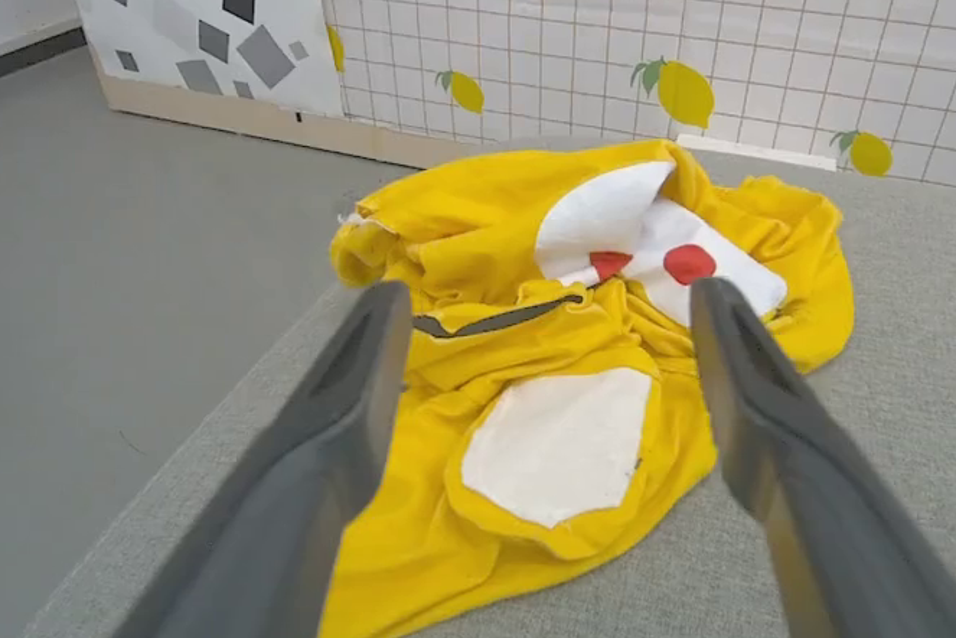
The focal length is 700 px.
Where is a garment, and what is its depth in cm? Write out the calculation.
Pixel: (547, 246)
Edges: (444, 166), (619, 554)
Size in the image = √((619 - 444)² + (554 - 166)²) = 426 px
Physical size ≈ 18.2 cm
Distance = focal length · physical size / size in the image = 700 · 18.2 / 426 = 29.9 cm
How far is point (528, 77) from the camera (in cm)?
107.1
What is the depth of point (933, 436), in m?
0.28
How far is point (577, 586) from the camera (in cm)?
23.4
